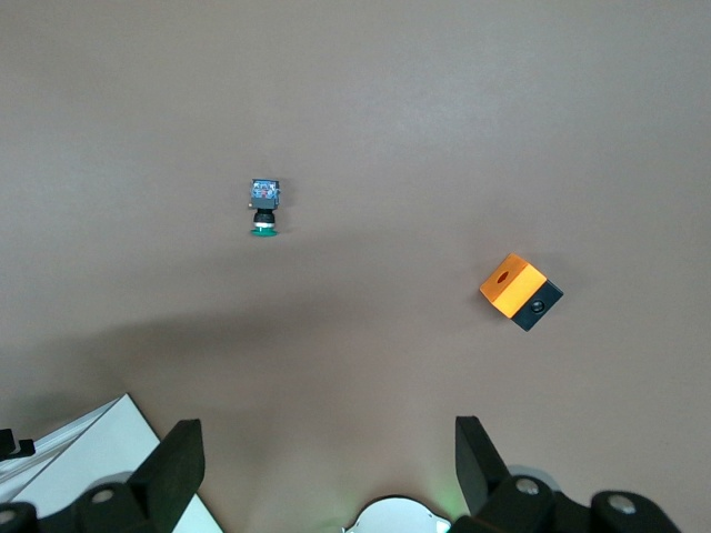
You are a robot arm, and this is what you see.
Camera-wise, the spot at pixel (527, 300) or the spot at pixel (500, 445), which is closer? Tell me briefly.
Pretty sure it's the spot at pixel (527, 300).
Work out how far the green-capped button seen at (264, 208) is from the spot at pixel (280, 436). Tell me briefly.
Around 384 mm.
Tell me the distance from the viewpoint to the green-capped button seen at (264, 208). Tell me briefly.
I'd say 600 mm.
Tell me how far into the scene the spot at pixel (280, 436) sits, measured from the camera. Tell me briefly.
Around 716 mm.
